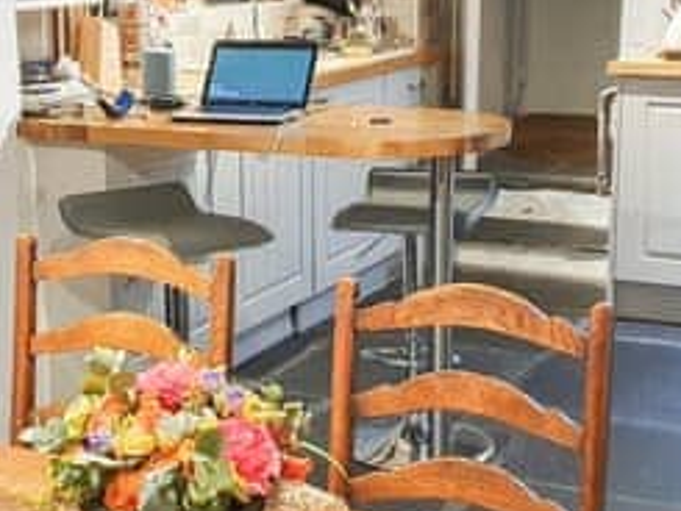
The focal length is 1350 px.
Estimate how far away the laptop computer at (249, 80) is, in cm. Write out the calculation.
Opposite edges: (179, 116), (318, 48)
Physical span ≈ 41.7 cm
Span in pixels = √((318 - 179)² + (116 - 48)²) = 155 px
Distance = focal length × physical span / span in pixels = 1350 × 41.7 / 155 = 363.2 cm
